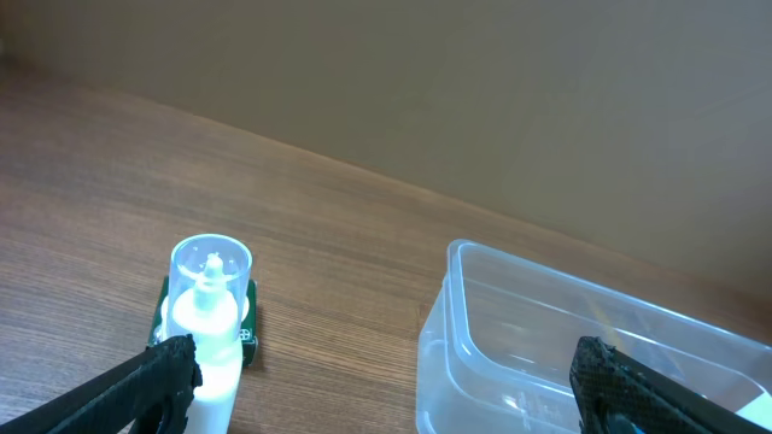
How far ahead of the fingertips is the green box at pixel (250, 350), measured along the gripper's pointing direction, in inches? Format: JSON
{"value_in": 4.9}

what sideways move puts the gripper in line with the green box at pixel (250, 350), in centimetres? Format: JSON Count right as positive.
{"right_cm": -9.1}

